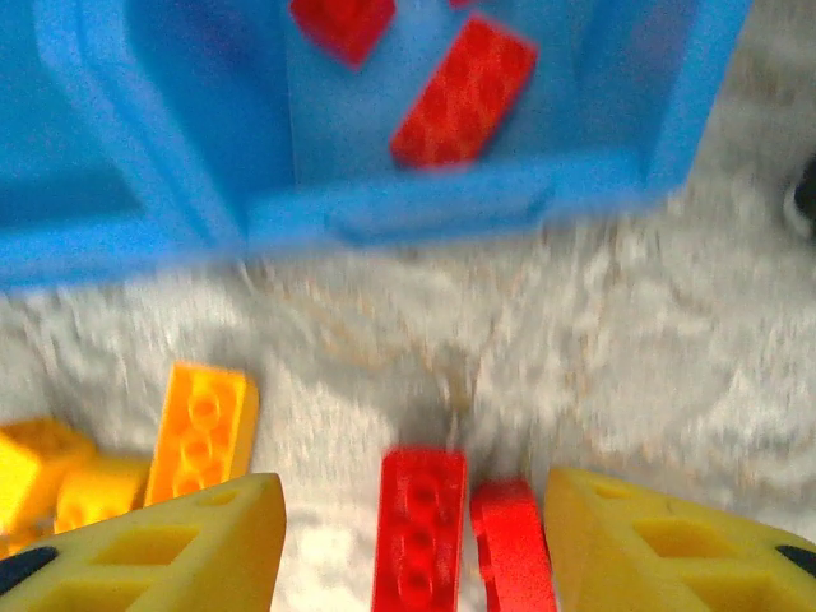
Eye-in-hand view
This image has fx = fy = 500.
The gap between the jaw tips and the small red lego @ (423, 478) is about 0.10 metres.
